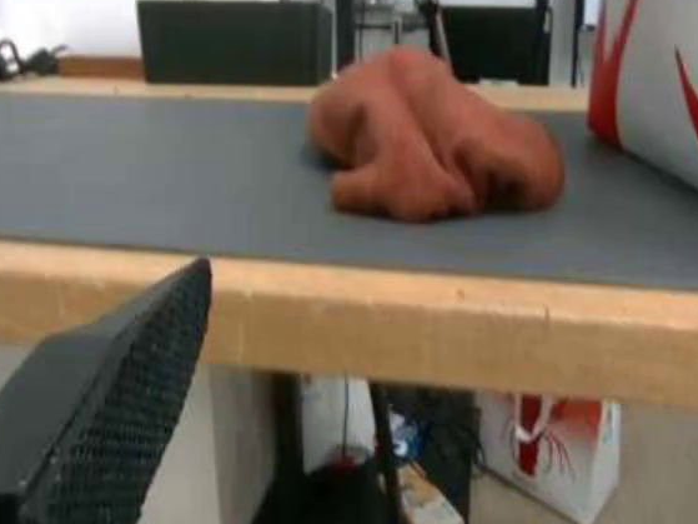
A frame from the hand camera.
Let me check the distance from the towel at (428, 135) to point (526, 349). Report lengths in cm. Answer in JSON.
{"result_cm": 11.6}
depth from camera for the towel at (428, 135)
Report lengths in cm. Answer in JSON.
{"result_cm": 28.6}
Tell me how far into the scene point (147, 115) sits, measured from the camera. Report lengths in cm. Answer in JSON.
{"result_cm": 55.8}
